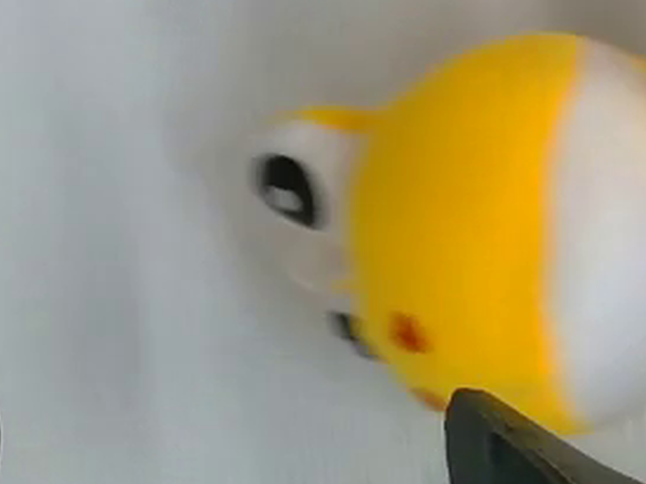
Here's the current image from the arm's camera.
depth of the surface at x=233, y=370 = 32.2 cm.
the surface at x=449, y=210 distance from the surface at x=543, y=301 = 2.9 cm.
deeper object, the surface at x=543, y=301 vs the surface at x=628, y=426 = The surface at x=628, y=426.
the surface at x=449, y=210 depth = 21.7 cm.
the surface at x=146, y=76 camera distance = 32.3 cm.
